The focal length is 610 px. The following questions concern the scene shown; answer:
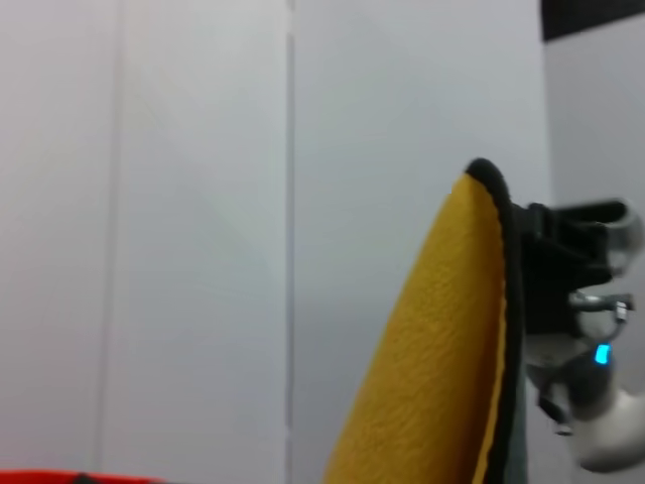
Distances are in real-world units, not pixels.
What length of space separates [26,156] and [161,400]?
29.2 centimetres

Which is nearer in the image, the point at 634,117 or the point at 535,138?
the point at 535,138

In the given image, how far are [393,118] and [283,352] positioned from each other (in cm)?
38.7

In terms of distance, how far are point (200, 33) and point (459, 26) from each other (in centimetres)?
37.4

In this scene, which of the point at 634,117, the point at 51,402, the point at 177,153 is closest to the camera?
the point at 51,402

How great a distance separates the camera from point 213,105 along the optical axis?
834mm

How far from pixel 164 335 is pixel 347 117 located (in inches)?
17.26

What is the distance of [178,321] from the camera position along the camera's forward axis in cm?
72.0

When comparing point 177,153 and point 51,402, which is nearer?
point 51,402

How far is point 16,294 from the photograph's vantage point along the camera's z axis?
53.3cm

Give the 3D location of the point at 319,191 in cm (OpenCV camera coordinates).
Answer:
(0.6, -8.2, 93.2)

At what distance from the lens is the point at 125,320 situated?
644 mm

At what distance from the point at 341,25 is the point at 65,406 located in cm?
66.9

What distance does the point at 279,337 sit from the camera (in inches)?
36.10

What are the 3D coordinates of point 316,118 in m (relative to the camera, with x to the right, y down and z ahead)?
(0.002, -0.194, 0.941)

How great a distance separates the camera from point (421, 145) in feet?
2.983

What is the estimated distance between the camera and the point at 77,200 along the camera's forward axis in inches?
23.98

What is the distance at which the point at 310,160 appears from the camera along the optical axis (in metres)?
0.938

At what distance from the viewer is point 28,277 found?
1.796ft

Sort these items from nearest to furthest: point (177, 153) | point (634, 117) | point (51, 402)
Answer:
point (51, 402), point (177, 153), point (634, 117)

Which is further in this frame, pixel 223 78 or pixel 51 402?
pixel 223 78

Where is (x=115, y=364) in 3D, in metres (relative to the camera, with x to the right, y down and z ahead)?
(-0.201, 0.121, 0.621)

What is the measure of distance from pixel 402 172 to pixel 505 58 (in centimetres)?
21.7
